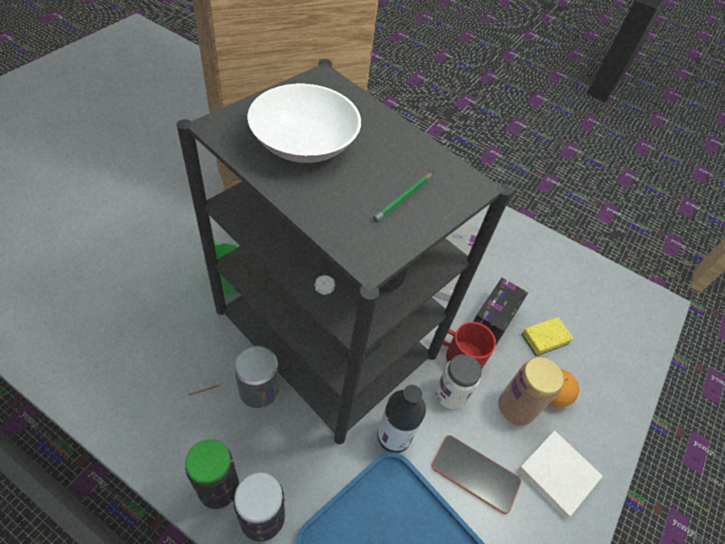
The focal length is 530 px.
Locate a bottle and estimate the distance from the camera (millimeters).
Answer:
[401, 419], 849 millimeters

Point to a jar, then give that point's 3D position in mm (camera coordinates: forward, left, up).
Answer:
[260,507], at (754, 145, -334)

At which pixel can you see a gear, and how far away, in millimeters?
(324, 285), 764 millimeters

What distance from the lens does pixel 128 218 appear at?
47.87 inches

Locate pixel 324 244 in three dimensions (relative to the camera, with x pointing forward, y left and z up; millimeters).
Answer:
(621, 44, 32)

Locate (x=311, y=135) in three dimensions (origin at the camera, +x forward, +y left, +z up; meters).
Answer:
(0.728, 0.070, 0.187)

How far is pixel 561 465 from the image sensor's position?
0.954 metres

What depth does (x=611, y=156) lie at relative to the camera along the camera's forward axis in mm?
2595

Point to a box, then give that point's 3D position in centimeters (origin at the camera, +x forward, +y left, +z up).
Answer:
(560, 474), at (94.4, -35.2, -36.0)

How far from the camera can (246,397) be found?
945 millimetres

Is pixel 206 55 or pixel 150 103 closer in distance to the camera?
pixel 206 55

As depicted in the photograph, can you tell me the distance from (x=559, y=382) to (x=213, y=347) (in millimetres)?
647

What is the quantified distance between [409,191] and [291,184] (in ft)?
0.491

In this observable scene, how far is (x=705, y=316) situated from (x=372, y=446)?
1.716 meters

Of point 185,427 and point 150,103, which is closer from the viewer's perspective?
point 185,427

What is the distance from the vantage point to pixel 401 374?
3.419 ft

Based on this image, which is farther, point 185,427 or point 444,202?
point 185,427

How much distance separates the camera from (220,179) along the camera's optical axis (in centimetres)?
132.0

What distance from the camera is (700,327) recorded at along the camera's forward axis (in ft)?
6.640

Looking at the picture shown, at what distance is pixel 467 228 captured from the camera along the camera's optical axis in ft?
4.190

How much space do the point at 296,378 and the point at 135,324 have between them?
34.4cm
